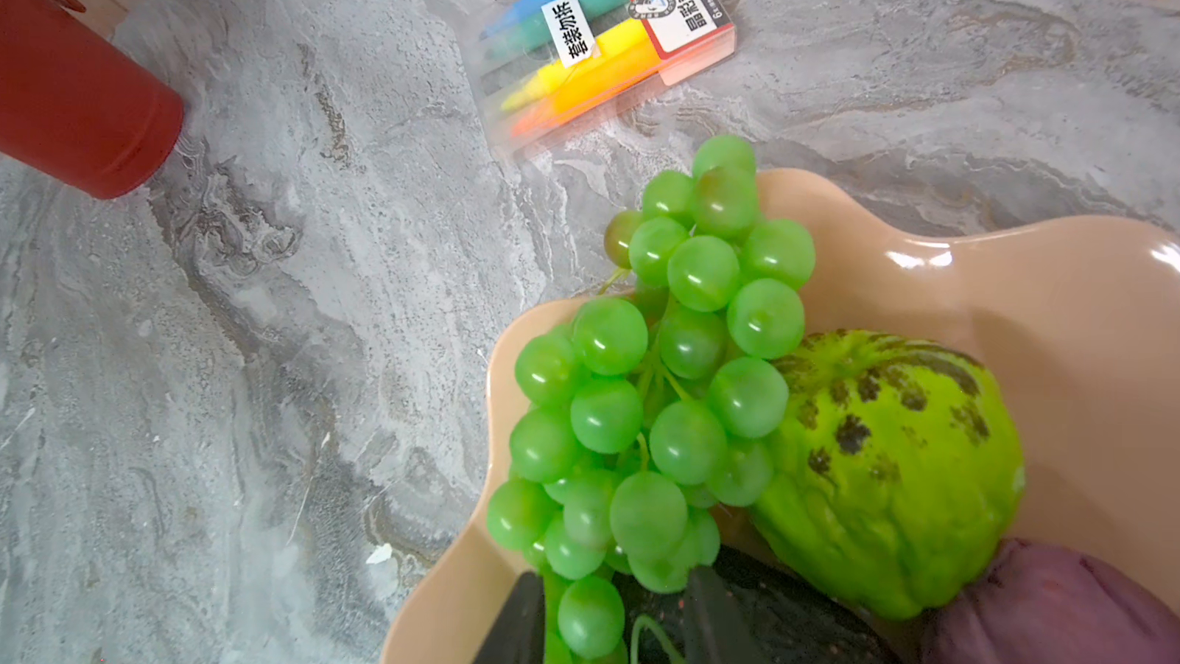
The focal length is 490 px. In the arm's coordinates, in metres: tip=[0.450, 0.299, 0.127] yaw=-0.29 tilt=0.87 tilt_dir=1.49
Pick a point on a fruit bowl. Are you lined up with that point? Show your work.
Fruit bowl: pixel (1077, 303)
Spot straight below the gripper: (633, 580)
Gap right in the picture ≈ 0.126 m
Gap up in the picture ≈ 0.065 m
Picture right, in the arm's axes = (cos(yaw), sin(yaw)) = (cos(-0.29), sin(-0.29)) = (0.958, -0.286)
Picture up, in the arm's axes = (-sin(yaw), cos(yaw)) = (0.286, 0.958)
Move = gap right · picture right + gap up · picture up = 0.126 · (0.958, -0.286) + 0.065 · (0.286, 0.958) = (0.139, 0.026) m
New position = tip + move = (0.450, 0.299) + (0.139, 0.026) = (0.589, 0.325) m
Length of the move = √(0.139² + 0.026²) = 0.141 m
Lined up (within 0.02 m)? 0.141 ≥ 0.02, so no
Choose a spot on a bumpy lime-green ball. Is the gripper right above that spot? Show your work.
Bumpy lime-green ball: pixel (886, 505)
Spot straight below the gripper: (633, 580)
Gap right in the picture ≈ 0.060 m
Gap up in the picture ≈ 0.015 m
Picture right, in the arm's axes = (cos(yaw), sin(yaw)) = (cos(-0.29), sin(-0.29)) = (0.958, -0.286)
Picture up, in the arm's axes = (-sin(yaw), cos(yaw)) = (0.286, 0.958)
Move = gap right · picture right + gap up · picture up = 0.060 · (0.958, -0.286) + 0.015 · (0.286, 0.958) = (0.062, -0.003) m
New position = tip + move = (0.450, 0.299) + (0.062, -0.003) = (0.512, 0.296) m
Length of the move = √(0.062² + (-0.003)²) = 0.062 m
Lined up (within 0.02 m)? 0.062 ≥ 0.02, so no
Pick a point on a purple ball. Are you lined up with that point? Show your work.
Purple ball: pixel (1063, 656)
Spot straight below the gripper: (633, 580)
Gap right in the picture ≈ 0.096 m
Gap up in the picture ≈ -0.015 m
Picture right, in the arm's axes = (cos(yaw), sin(yaw)) = (cos(-0.29), sin(-0.29)) = (0.958, -0.286)
Picture up, in the arm's axes = (-sin(yaw), cos(yaw)) = (0.286, 0.958)
Move = gap right · picture right + gap up · picture up = 0.096 · (0.958, -0.286) + (-0.015) · (0.286, 0.958) = (0.088, -0.042) m
New position = tip + move = (0.450, 0.299) + (0.088, -0.042) = (0.538, 0.257) m
Length of the move = √(0.088² + (-0.042)²) = 0.098 m
Lined up (within 0.02 m)? 0.098 ≥ 0.02, so no
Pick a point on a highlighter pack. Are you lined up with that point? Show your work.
Highlighter pack: pixel (625, 26)
Spot straight below the gripper: (633, 580)
Gap right in the picture ≈ -0.008 m
Gap up in the picture ≈ 0.239 m
Picture right, in the arm's axes = (cos(yaw), sin(yaw)) = (cos(-0.29), sin(-0.29)) = (0.958, -0.286)
Picture up, in the arm's axes = (-sin(yaw), cos(yaw)) = (0.286, 0.958)
Move = gap right · picture right + gap up · picture up = -0.008 · (0.958, -0.286) + 0.239 · (0.286, 0.958) = (0.061, 0.231) m
New position = tip + move = (0.450, 0.299) + (0.061, 0.231) = (0.511, 0.530) m
Length of the move = √(0.061² + 0.231²) = 0.239 m
Lined up (within 0.02 m)? 0.239 ≥ 0.02, so no
